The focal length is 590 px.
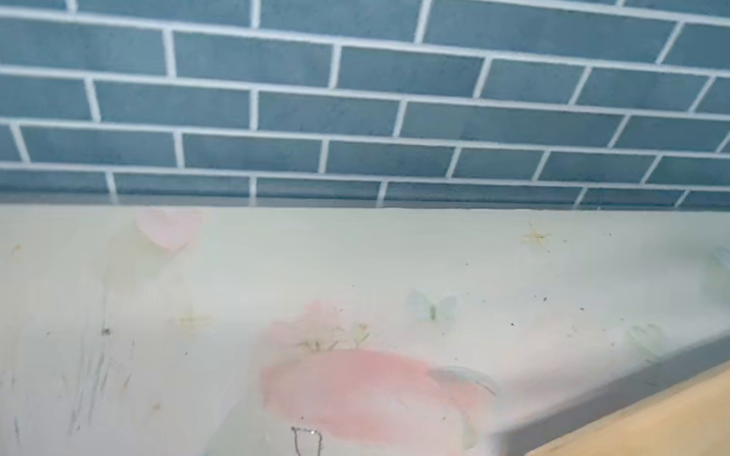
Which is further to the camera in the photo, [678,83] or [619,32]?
[678,83]

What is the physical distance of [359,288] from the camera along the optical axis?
485mm

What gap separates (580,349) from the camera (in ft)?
1.58

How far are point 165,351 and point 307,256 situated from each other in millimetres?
138

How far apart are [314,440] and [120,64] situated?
0.28 meters

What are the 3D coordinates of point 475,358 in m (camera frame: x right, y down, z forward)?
(0.088, 0.100, 0.457)

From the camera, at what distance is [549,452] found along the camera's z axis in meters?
0.38

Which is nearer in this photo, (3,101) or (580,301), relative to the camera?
(3,101)

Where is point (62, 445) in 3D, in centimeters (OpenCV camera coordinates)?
(-19.2, 13.0, 35.8)

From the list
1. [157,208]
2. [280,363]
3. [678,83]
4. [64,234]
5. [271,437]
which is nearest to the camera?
[271,437]

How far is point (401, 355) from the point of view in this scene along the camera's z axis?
447 mm

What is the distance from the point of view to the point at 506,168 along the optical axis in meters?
0.59

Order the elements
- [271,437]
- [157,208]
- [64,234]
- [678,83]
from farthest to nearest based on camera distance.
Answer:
[678,83], [157,208], [64,234], [271,437]

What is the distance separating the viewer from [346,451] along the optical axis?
1.266 feet

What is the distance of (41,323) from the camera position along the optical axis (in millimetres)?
413

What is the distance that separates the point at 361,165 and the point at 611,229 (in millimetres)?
258

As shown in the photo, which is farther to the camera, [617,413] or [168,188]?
[168,188]

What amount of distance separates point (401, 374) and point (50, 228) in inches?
11.53

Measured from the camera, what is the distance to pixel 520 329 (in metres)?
0.49

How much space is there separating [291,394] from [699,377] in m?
0.31

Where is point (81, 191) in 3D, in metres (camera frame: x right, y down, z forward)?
(-0.230, -0.022, 0.493)

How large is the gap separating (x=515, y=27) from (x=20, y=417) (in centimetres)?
44.2

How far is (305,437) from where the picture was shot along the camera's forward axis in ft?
1.27
